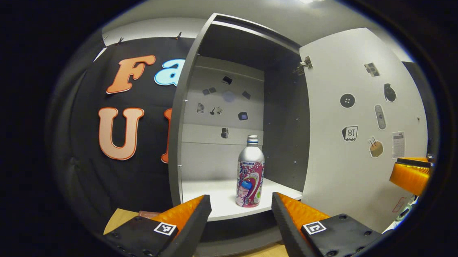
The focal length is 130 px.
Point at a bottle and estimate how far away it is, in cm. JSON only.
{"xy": [251, 160], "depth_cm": 28.4}
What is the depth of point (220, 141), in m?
0.513
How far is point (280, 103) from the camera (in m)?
0.501
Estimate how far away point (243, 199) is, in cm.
28.0
